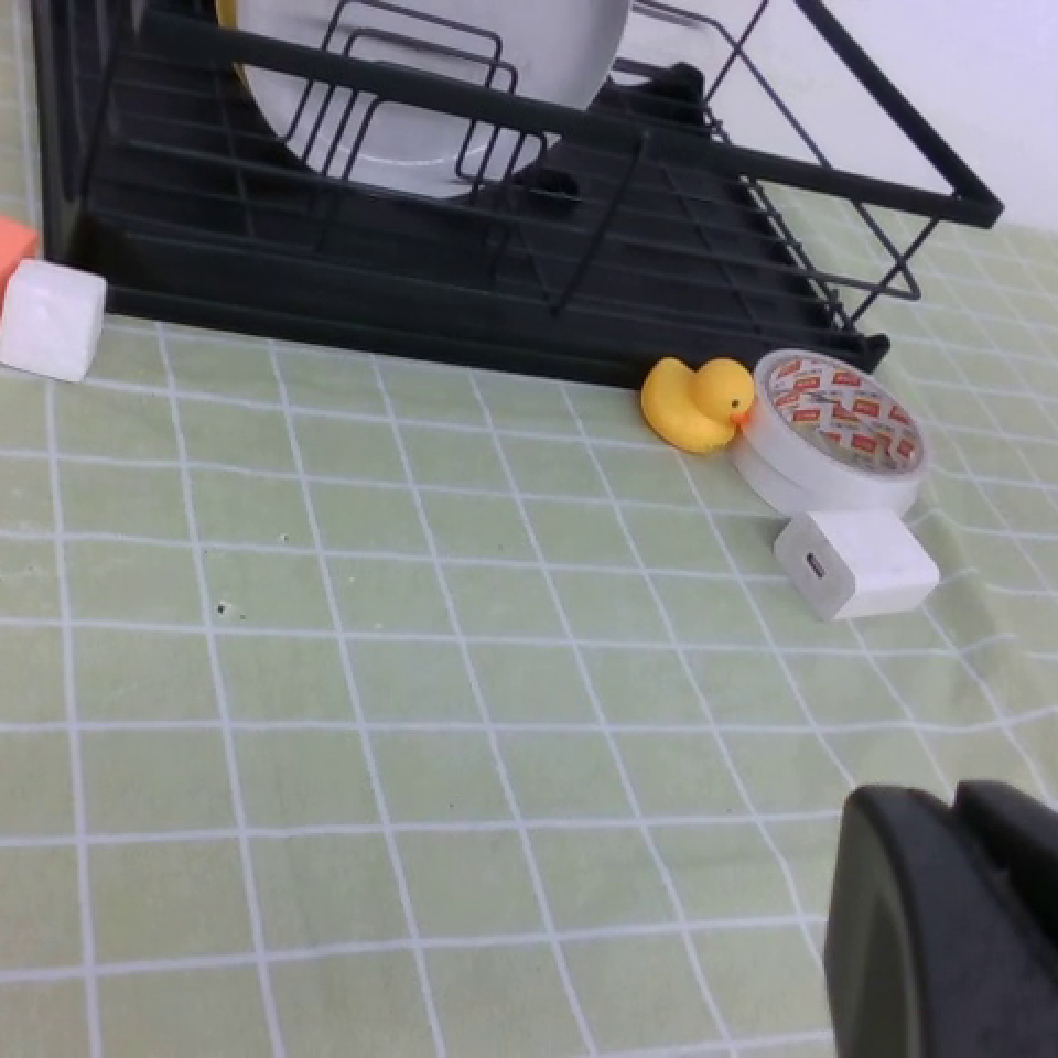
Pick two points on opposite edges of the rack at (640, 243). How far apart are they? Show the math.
Actual size ≈ 44.4 cm
Edges: (45, 192), (990, 192)
Apparent size = 990 - 45 = 945 px
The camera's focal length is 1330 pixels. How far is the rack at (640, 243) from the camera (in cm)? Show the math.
Depth = focal length × actual size / apparent size = 1330 × 44.4 / 945 = 62.5 cm
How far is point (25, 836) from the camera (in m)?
0.379
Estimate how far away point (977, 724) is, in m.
0.562
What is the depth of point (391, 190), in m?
0.635
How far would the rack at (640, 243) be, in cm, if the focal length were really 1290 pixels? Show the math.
Depth = focal length × actual size / apparent size = 1290 × 44.4 / 945 = 60.6 cm
